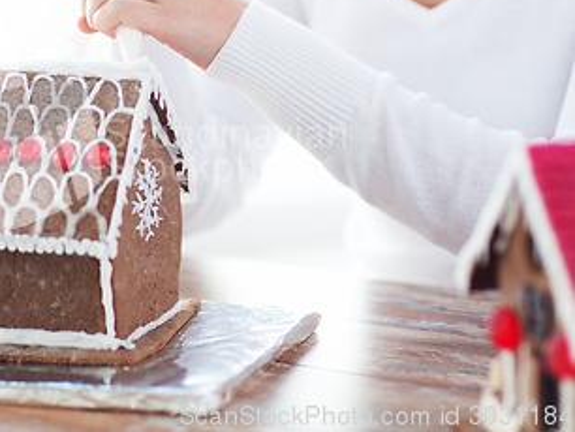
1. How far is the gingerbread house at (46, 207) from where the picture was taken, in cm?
roughly 122.5 centimetres
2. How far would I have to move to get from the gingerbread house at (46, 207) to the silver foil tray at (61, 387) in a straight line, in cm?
roughly 10.5 centimetres
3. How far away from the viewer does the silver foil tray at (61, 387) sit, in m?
roughly 1.196 metres
